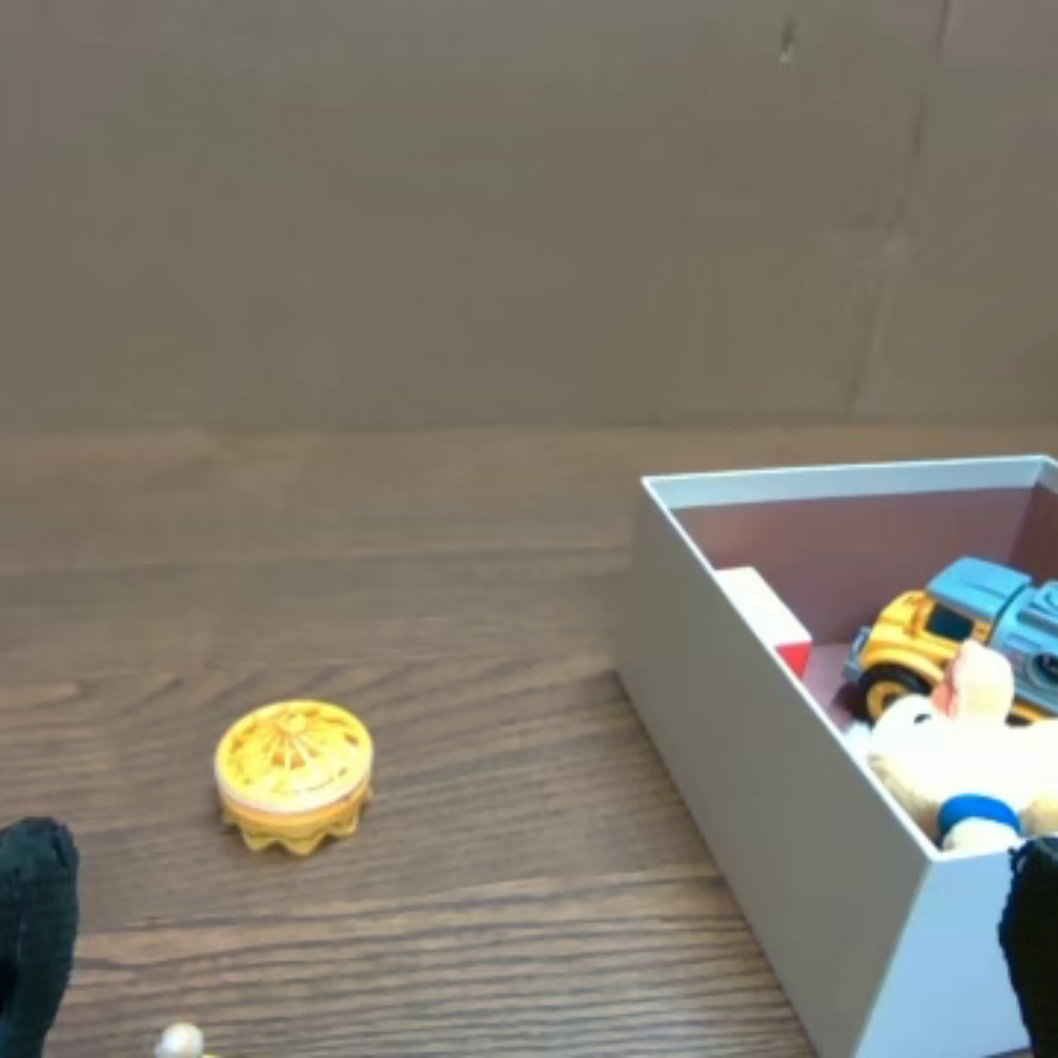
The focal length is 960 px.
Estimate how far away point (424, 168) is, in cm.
54.1
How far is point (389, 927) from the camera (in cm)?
29.0
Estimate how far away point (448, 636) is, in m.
0.422
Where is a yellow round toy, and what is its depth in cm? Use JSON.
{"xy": [292, 762], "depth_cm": 31.5}
